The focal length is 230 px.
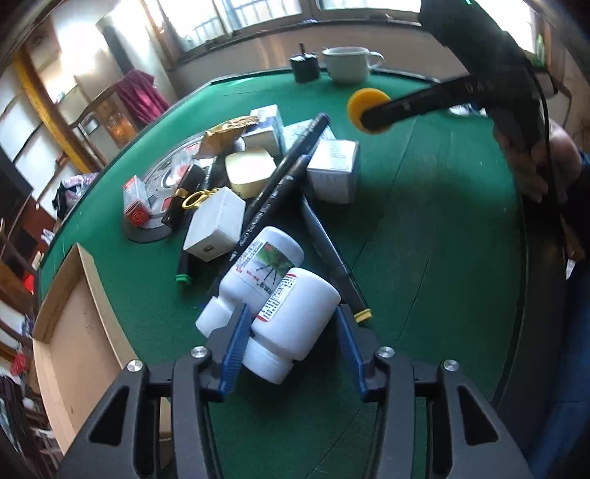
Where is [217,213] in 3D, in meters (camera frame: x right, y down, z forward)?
(-0.057, -0.028, 0.164)

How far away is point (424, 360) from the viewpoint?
11.0cm

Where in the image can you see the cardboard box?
[85,332]

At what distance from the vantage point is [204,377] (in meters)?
0.07

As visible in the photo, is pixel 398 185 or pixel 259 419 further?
pixel 398 185

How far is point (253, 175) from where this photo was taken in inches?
7.71

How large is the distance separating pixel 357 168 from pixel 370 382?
163mm

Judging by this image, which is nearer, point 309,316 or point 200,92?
point 309,316

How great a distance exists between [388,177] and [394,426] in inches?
7.65

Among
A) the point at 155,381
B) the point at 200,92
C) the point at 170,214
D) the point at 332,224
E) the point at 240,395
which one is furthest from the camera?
the point at 200,92

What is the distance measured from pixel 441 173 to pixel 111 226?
0.44 m

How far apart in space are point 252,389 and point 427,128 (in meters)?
0.32

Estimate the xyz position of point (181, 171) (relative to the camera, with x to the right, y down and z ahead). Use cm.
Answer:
(-14.3, -10.0, 25.5)

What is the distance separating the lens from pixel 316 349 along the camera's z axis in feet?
0.43

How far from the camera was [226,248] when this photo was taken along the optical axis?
16.8cm

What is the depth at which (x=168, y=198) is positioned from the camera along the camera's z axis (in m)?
0.25

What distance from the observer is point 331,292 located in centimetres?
10.7

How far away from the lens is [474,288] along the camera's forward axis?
120 millimetres
